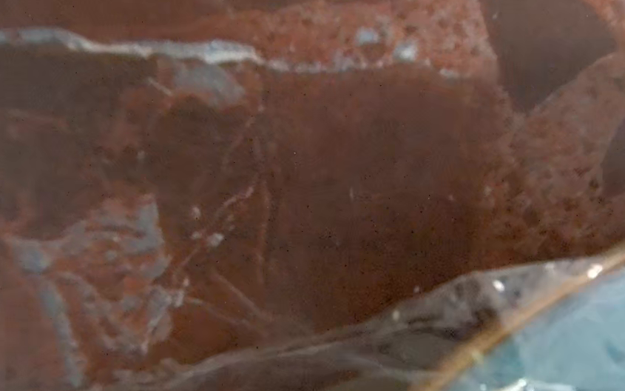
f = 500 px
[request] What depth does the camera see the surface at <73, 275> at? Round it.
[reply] I'd estimate 8 cm.
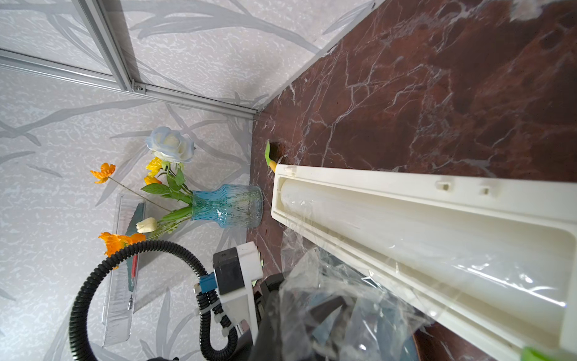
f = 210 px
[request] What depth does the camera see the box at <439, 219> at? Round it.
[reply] I'd estimate 15 cm.
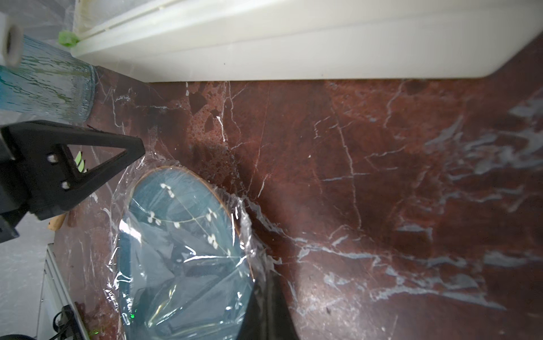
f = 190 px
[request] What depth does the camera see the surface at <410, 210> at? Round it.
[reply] I'd estimate 11 cm.
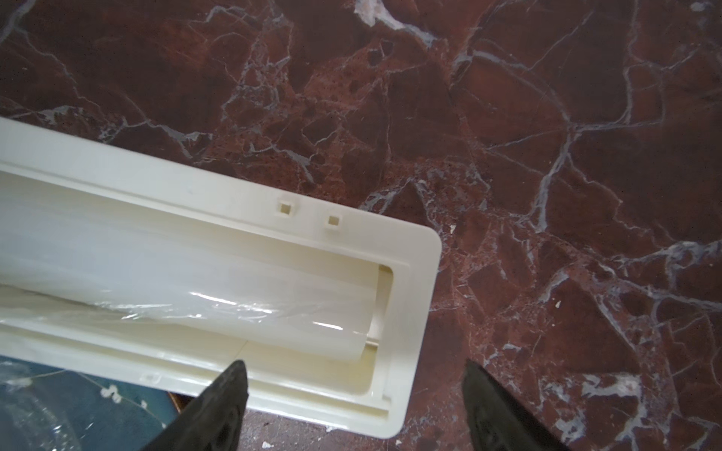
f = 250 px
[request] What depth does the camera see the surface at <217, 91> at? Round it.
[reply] I'd estimate 18 cm.
